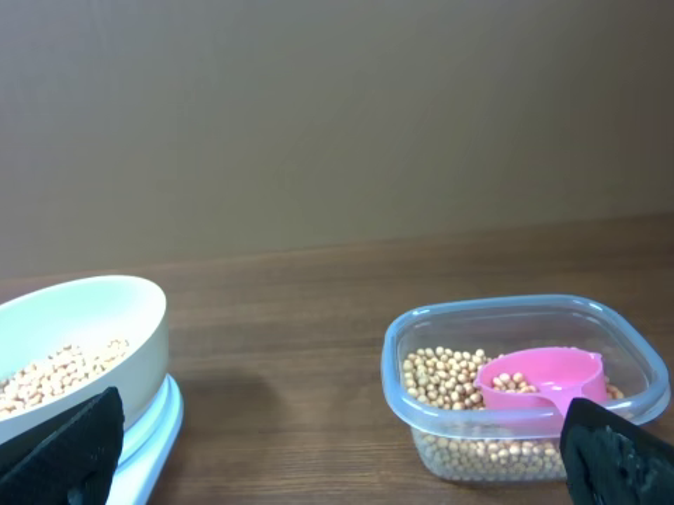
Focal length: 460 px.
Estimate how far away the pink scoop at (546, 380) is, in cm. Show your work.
True size: about 7.6 cm
Opposite edges: (478, 376), (604, 384)
Apparent size = sqrt((604 - 478)^2 + (384 - 376)^2) = 126 px
Depth = focal length * true size / apparent size = 460 * 7.6 / 126 = 27.7 cm
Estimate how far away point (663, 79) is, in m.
0.530
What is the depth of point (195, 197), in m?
0.614
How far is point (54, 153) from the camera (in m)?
0.594
